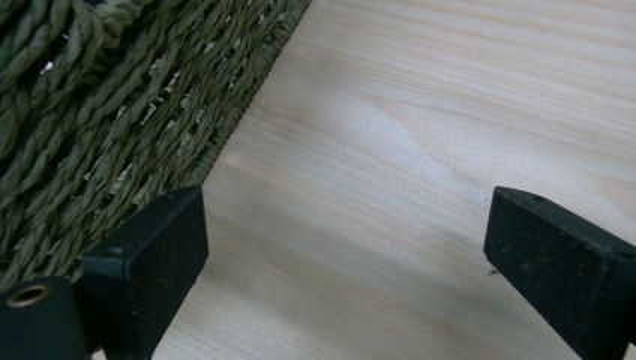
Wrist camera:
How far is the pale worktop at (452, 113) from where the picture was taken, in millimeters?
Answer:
approximately 138 millimeters
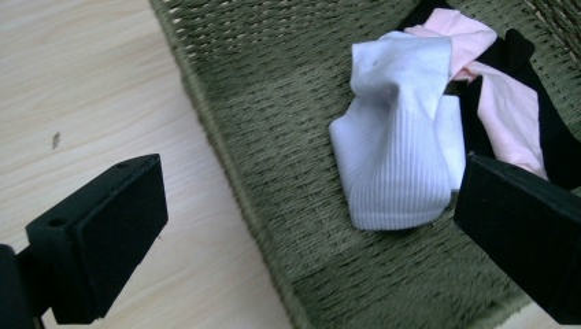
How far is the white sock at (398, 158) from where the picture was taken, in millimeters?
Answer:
approximately 206 millimeters
